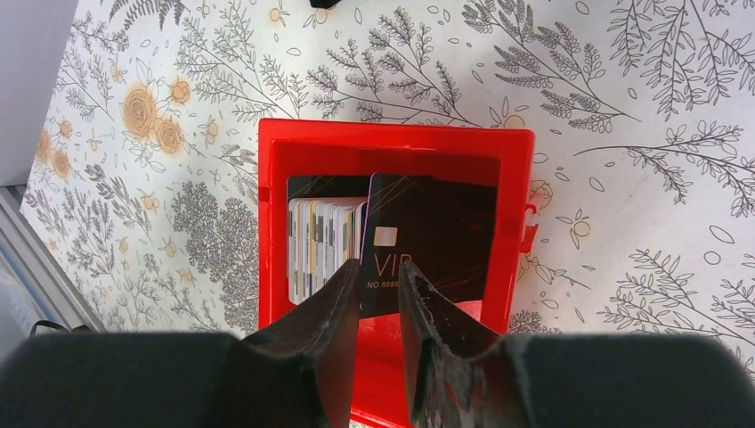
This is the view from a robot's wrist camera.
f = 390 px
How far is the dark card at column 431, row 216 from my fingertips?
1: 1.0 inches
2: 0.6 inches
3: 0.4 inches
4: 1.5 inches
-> 4
